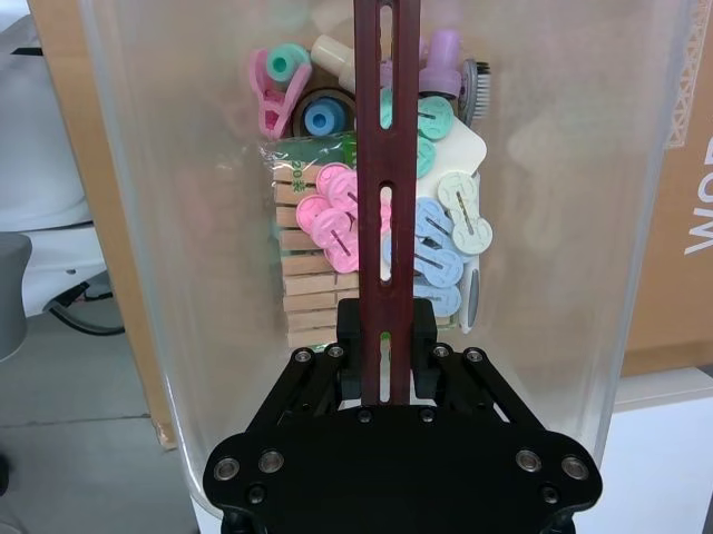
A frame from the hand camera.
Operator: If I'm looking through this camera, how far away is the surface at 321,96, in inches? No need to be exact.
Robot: 10 inches
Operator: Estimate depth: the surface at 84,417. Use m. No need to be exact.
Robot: 0.93 meters
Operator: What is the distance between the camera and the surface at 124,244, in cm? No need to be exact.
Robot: 32 centimeters
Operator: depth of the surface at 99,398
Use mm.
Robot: 923 millimeters
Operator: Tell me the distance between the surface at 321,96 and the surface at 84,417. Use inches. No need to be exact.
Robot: 38 inches
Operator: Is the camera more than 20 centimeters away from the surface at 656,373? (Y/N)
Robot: Y
